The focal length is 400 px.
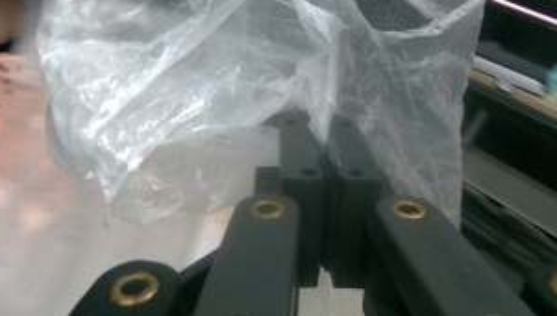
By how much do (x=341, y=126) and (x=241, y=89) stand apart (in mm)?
45

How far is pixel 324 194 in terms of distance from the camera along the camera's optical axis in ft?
0.28

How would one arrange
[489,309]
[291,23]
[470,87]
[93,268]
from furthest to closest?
[470,87] → [93,268] → [291,23] → [489,309]

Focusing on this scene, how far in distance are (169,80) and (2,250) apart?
1.109 feet

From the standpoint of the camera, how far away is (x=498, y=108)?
90.6cm

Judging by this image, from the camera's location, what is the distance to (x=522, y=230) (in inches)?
71.22

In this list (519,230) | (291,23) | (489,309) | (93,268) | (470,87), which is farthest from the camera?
(519,230)

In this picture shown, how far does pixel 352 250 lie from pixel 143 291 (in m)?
0.04

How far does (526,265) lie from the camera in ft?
5.35

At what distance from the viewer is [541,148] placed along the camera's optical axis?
4.466ft

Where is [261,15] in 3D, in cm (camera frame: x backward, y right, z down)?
(-13.9, -0.6, -5.0)

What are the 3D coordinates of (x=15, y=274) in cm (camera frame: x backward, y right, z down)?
(-36.2, -23.2, 10.3)

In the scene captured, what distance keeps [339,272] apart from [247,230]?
2.6 cm

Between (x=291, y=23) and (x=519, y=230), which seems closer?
(x=291, y=23)

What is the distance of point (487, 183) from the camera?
1505 millimetres

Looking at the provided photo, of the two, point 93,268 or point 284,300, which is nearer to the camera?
point 284,300

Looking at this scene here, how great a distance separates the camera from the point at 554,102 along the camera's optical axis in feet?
3.23

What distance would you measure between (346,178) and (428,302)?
3.0 cm

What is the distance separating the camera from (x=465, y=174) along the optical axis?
1.54 m

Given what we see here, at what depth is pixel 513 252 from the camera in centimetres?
167.2

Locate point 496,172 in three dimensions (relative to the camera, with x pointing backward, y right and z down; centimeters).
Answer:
(-147.5, 80.6, 5.3)

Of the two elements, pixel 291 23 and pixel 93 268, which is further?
pixel 93 268
